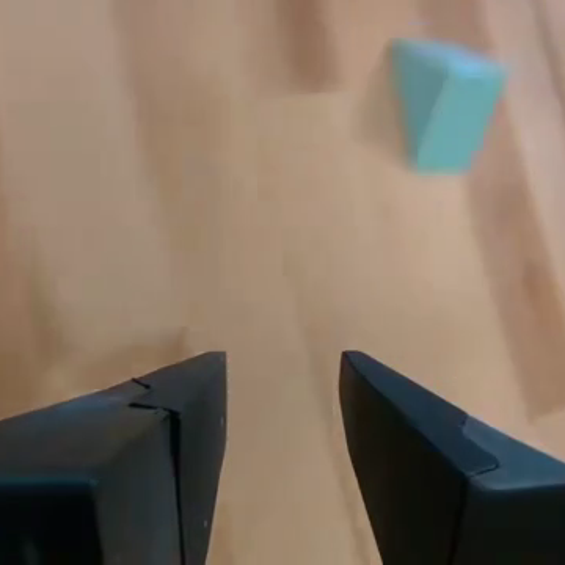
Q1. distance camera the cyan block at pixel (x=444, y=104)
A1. The camera is 19.9 cm from the cyan block at pixel (x=444, y=104).

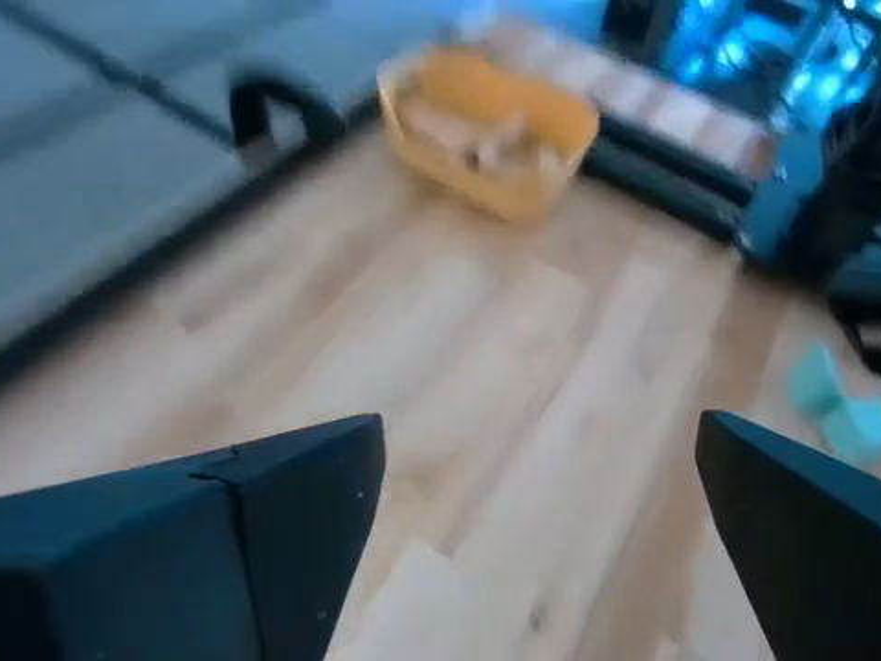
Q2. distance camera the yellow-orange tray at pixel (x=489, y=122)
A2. The camera is 48.6 cm from the yellow-orange tray at pixel (x=489, y=122).

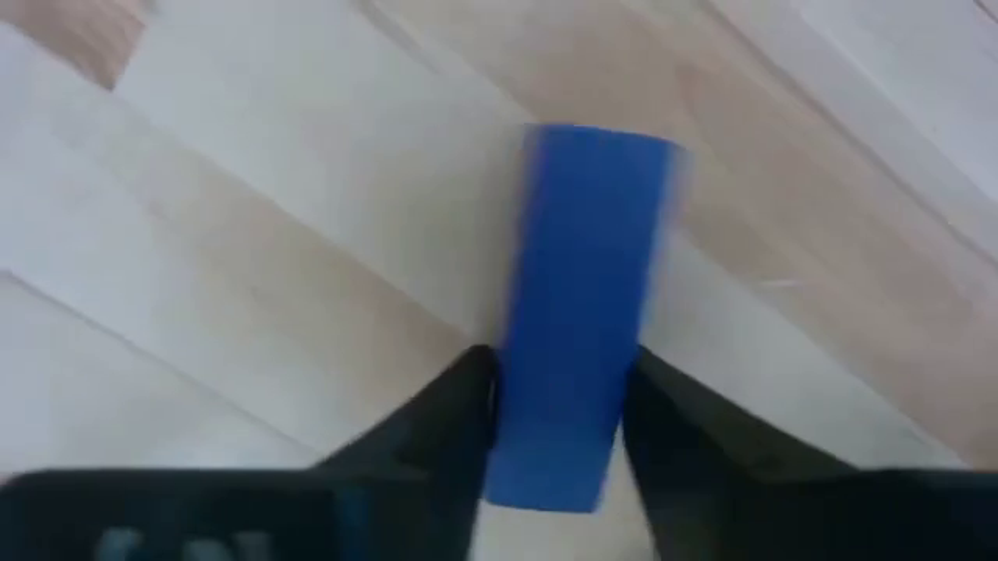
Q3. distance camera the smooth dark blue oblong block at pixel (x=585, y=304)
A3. The camera is 8.9 cm from the smooth dark blue oblong block at pixel (x=585, y=304).

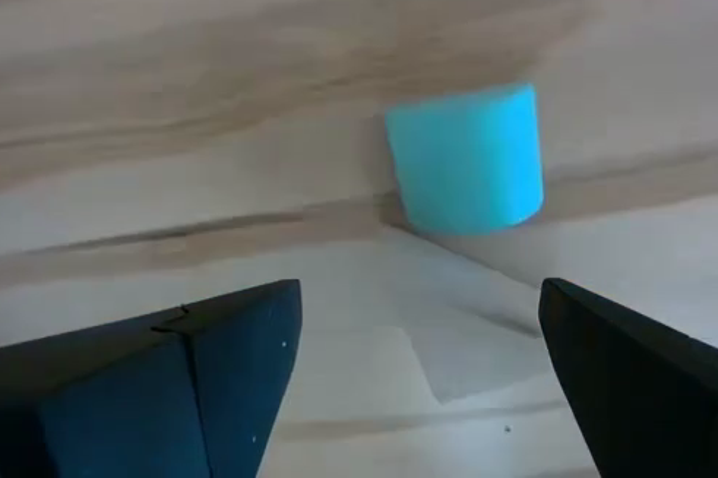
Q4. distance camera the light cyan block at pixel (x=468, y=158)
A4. The camera is 11.1 cm from the light cyan block at pixel (x=468, y=158).

